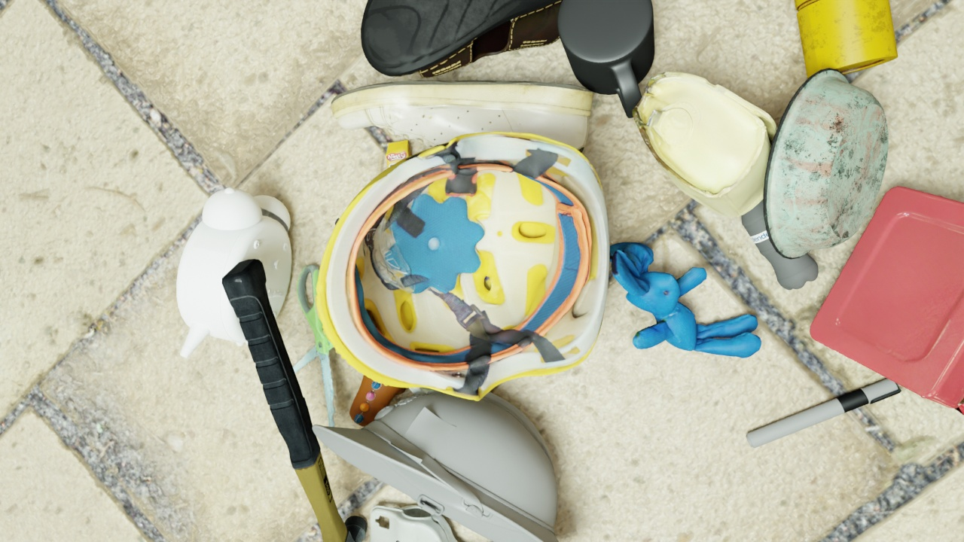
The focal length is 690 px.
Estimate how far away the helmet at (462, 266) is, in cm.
57.7
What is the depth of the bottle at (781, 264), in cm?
62.8
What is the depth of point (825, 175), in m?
0.544
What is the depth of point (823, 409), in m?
0.639
